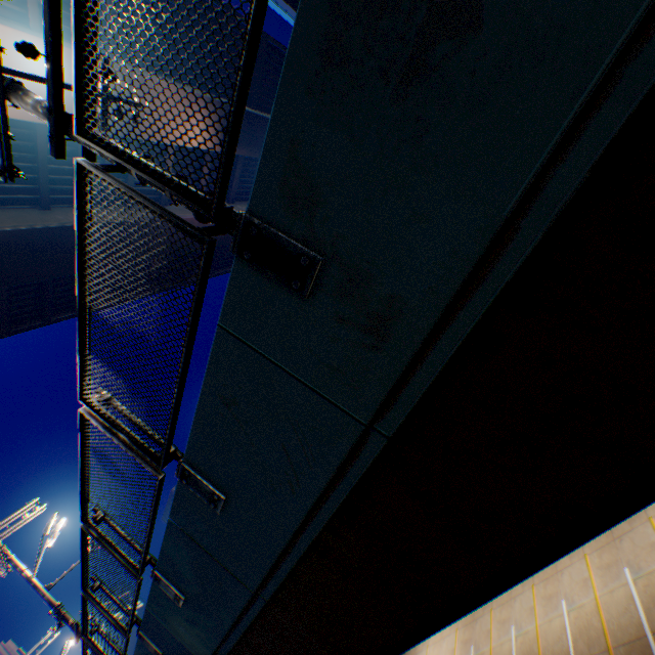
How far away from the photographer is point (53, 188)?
40.4 feet

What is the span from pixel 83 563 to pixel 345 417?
6.10 metres

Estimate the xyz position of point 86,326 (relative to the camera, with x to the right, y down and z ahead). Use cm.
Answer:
(-213, 0, 290)

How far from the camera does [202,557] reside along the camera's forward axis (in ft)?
12.2

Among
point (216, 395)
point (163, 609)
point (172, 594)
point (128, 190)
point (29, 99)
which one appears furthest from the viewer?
point (163, 609)

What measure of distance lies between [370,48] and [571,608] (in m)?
18.4

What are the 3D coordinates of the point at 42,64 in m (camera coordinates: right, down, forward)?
(-7.98, -7.35, 9.16)

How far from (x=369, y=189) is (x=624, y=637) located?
16166mm

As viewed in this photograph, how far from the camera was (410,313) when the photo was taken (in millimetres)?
1711

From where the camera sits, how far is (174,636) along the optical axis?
5.05 m

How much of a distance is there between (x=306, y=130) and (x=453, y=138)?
71 centimetres

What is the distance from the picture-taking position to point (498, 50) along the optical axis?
1.22 m

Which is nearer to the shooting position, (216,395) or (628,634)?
(216,395)

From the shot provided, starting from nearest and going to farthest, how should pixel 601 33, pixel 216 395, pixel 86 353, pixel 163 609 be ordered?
pixel 601 33 < pixel 216 395 < pixel 86 353 < pixel 163 609

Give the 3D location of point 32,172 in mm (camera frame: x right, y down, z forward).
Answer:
(-10467, -5496, 11609)

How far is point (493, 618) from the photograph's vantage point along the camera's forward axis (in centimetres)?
1562

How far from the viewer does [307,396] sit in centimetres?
221

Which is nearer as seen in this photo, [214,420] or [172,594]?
[214,420]

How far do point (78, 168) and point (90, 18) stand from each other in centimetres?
83

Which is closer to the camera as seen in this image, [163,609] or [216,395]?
[216,395]

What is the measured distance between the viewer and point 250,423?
8.41ft

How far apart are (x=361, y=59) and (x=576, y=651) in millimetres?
17843

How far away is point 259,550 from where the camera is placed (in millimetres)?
3141
